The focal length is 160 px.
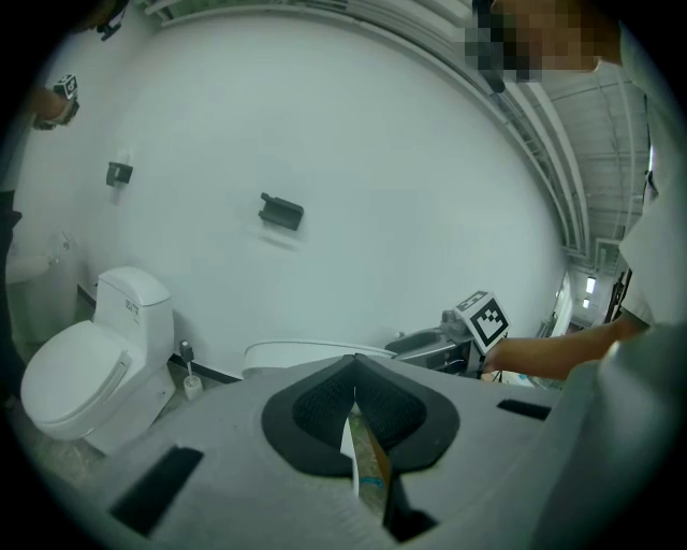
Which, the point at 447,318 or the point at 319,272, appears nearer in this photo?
the point at 447,318

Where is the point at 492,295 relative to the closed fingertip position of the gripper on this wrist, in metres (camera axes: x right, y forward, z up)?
(0.197, 0.078, 0.024)

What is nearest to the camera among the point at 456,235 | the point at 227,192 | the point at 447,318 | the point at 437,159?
the point at 447,318

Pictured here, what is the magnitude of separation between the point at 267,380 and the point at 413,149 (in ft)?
3.338

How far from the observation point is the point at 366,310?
836 mm

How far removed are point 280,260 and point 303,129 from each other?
0.614 m

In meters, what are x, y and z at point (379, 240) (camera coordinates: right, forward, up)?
(0.147, 0.763, 0.171)

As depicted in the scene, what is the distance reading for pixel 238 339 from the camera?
728 mm

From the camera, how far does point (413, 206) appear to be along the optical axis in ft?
2.492

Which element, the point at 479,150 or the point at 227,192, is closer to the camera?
the point at 227,192

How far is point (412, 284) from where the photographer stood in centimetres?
85.7

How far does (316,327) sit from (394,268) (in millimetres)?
501

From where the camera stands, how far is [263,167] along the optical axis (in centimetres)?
58.2

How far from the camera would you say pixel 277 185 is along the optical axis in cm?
61.6

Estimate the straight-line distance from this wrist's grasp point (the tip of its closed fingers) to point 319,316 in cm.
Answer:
71.2

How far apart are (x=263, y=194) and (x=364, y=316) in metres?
0.728

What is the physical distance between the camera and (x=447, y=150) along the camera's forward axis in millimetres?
723

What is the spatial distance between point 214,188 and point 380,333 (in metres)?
1.117

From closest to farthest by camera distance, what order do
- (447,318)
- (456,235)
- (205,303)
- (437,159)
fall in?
(447,318)
(205,303)
(437,159)
(456,235)

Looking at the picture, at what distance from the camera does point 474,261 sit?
928mm

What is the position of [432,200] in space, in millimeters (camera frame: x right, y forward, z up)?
(446, 771, 404)

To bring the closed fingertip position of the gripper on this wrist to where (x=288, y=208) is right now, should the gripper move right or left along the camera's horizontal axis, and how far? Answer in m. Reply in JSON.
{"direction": "left", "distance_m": 0.255}

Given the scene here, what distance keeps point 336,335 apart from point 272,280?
0.432 metres

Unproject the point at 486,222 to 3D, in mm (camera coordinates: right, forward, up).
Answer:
(946, 888, 362)

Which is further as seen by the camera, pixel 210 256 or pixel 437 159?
pixel 437 159

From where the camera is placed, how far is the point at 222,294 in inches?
26.18

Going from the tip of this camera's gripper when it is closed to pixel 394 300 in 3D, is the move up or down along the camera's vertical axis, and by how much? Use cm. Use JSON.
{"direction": "down", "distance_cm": 8.0}
